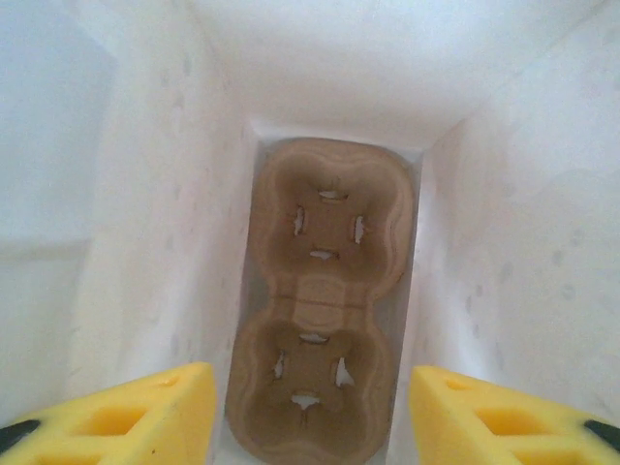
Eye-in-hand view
Query: If this photo were cut into a left photo and a right photo, which one, right or left, would the open bag at column 145, row 194 mostly be missing from?
Result: right
Query: If this photo were mirrored left to right, would the part of the open bag at column 145, row 194 end up on the right half?
Result: yes
